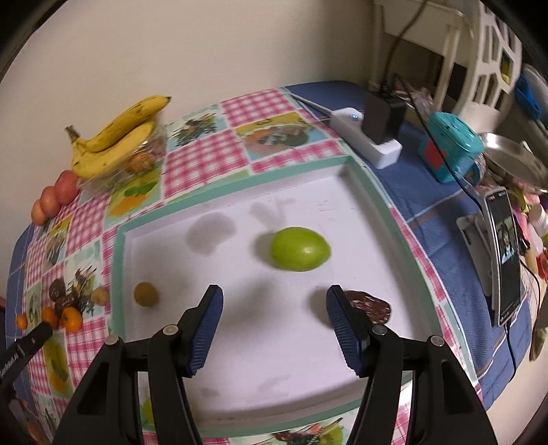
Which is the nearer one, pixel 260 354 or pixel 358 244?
pixel 260 354

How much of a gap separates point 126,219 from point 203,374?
0.740 ft

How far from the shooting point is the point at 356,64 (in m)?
0.372

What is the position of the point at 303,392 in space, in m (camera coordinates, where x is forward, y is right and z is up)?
(0.141, 0.026, -0.134)

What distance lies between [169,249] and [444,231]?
12.80 inches

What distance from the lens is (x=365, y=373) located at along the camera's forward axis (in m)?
0.061

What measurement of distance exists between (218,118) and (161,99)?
11.9 cm

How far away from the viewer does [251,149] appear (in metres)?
0.270

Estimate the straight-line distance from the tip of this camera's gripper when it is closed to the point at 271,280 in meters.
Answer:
0.060

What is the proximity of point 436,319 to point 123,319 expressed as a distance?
11.87 inches

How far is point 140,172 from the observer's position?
29.0 cm

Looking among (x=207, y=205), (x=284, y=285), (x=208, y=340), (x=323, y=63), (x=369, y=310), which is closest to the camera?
(x=208, y=340)

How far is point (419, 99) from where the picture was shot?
1.036ft

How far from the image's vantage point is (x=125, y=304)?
17.9 cm

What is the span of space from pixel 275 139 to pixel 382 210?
17.7 centimetres

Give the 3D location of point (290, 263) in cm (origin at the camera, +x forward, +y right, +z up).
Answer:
(16.9, 1.4, -2.3)

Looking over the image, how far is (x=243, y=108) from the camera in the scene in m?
0.348

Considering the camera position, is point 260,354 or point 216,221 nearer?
point 260,354

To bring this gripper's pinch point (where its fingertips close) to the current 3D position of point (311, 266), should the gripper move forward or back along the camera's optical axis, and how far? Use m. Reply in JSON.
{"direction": "forward", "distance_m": 0.041}

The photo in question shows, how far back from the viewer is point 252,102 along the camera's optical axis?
35.5 centimetres

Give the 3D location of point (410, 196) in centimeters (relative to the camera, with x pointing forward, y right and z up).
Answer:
(21.9, 17.2, 4.8)

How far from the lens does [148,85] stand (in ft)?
0.937

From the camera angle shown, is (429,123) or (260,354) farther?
(429,123)

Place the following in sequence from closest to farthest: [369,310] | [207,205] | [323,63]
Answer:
1. [369,310]
2. [207,205]
3. [323,63]

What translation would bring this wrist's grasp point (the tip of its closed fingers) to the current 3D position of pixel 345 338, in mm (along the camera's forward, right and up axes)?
(-49, 31, -9)

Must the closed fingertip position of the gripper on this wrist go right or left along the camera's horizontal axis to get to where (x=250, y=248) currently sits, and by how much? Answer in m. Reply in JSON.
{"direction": "left", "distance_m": 0.023}

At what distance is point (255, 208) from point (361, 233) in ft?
0.381
